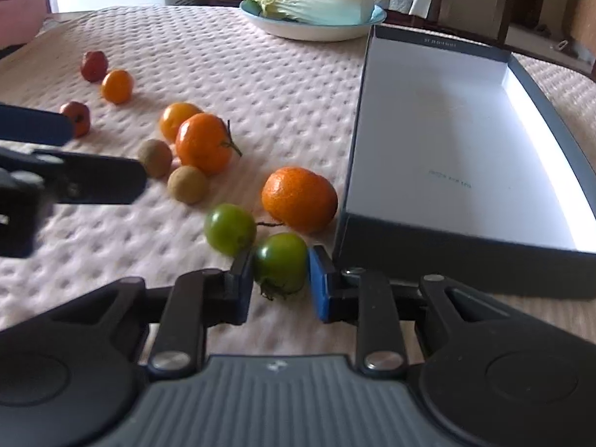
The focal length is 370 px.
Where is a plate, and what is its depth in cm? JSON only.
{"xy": [290, 30], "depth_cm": 42.3}
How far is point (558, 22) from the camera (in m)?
2.25
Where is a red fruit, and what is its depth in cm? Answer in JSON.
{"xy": [94, 65], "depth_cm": 34.4}
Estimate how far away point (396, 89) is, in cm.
33.4
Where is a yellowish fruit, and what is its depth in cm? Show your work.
Position in the image: (187, 185)
Opposite edges: (180, 201), (196, 168)
Span in the image = sqrt((196 - 180)^2 + (201 - 168)^2) = 37 px
Real span: about 2.2 cm
Distance = focal length * real span / span in the image = 370 * 2.2 / 37 = 22.0 cm
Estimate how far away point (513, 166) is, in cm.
25.8
